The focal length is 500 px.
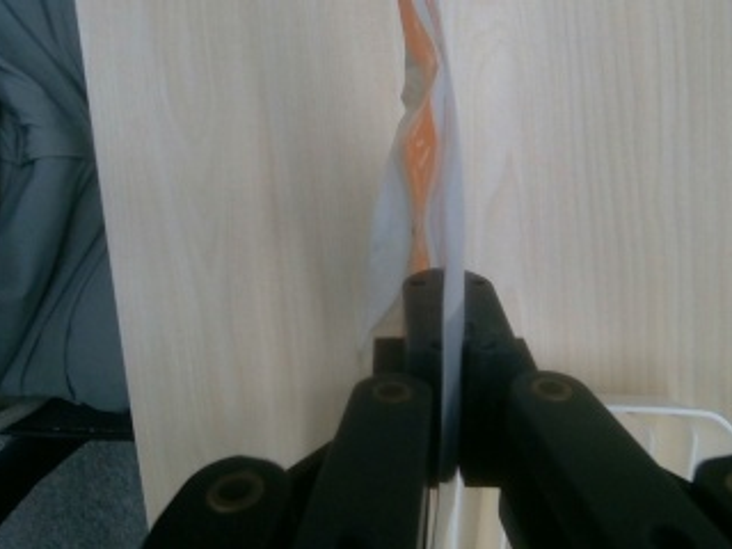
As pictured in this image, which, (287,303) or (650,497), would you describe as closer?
(650,497)

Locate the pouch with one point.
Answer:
(424, 172)

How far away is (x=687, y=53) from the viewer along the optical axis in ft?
1.003

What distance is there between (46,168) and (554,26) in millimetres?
348

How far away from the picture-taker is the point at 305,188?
1.043ft

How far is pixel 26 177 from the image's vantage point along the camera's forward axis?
35.4 cm

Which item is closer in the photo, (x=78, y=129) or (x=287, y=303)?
(x=287, y=303)

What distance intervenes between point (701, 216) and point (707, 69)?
9.5cm

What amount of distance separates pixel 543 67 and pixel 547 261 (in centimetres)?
12.4

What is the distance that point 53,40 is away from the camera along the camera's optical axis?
0.362 metres

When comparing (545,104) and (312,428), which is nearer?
(545,104)

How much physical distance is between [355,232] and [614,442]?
26.8 cm

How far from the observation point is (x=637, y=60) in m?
0.307

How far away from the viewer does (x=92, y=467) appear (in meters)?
0.957

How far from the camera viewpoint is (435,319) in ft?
0.300

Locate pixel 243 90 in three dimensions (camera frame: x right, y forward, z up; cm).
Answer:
(-7.5, 31.2, 11.4)

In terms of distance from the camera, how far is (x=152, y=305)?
0.325 metres

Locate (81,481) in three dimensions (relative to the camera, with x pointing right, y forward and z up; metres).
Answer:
(-0.531, 0.959, -0.388)
